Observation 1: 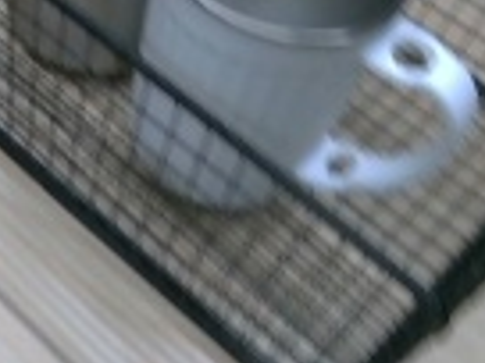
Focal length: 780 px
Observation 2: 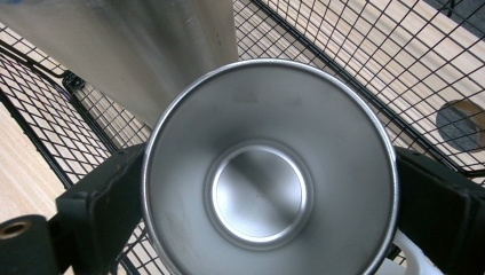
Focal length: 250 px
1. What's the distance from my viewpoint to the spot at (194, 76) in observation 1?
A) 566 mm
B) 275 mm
B)
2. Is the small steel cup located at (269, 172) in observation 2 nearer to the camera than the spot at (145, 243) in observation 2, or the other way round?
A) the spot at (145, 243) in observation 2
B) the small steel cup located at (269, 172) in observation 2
B)
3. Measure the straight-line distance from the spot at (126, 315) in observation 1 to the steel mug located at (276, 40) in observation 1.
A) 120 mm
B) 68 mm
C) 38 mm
A)
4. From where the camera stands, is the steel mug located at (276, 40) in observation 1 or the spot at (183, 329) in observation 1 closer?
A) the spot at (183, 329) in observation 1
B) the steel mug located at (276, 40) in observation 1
B)
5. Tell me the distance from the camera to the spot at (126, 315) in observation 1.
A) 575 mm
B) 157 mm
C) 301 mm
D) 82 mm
C)
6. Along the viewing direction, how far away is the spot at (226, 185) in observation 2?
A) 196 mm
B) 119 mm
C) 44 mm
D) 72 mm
B)
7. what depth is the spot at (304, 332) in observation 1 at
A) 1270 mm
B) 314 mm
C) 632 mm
B)
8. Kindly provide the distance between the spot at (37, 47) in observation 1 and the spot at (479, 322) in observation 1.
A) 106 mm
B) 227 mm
B)
